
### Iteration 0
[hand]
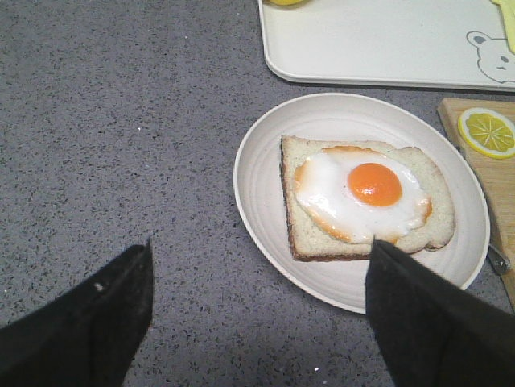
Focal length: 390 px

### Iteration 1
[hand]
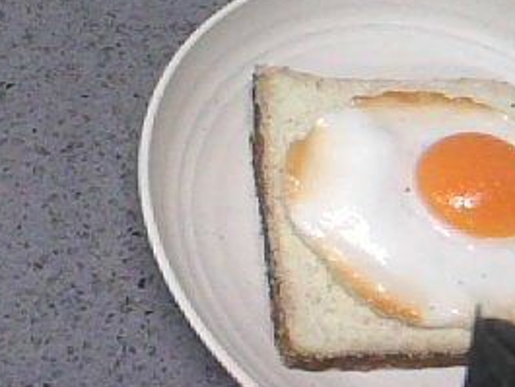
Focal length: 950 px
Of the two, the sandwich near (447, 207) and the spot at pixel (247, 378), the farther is the sandwich near (447, 207).
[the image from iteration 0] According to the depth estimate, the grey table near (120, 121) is 13.6 inches from the camera.
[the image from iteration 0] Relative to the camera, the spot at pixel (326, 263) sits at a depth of 11.3 inches.
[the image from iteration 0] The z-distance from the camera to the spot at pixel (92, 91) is 14.2 inches.
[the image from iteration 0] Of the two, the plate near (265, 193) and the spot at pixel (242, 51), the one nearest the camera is the plate near (265, 193).
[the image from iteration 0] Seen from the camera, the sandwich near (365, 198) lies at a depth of 11.7 inches.
